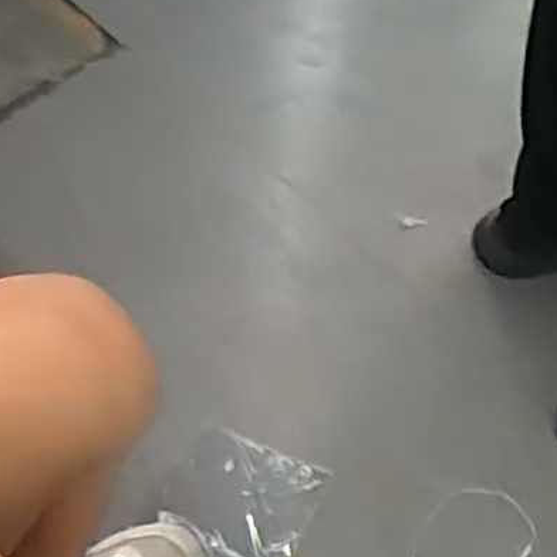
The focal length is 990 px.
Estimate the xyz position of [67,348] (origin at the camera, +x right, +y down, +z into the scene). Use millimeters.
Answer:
(-91, 31, 426)

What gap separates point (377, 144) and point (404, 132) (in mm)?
34

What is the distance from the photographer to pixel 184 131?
3.961ft

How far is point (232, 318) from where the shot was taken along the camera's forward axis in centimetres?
108.2

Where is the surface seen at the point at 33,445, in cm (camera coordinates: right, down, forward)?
(-11.0, 7.5, 43.9)

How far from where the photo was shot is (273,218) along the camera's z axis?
1.151 metres

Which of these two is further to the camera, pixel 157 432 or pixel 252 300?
pixel 252 300

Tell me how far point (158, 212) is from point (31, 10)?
34.9cm

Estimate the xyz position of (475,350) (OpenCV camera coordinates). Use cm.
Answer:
(20.8, 7.7, 105.1)

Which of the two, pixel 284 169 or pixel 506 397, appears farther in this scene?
pixel 284 169

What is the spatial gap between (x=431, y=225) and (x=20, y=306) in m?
0.757

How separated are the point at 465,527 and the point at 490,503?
3.4cm

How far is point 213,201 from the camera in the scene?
3.830ft

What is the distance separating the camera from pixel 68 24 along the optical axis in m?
1.275

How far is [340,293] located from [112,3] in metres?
0.557

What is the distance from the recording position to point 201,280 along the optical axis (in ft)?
3.639

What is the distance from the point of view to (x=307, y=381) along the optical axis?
1.039 metres

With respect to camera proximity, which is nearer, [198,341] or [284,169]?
[198,341]

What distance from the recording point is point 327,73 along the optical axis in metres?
1.280

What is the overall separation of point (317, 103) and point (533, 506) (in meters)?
0.556

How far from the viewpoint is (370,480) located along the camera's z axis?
980mm
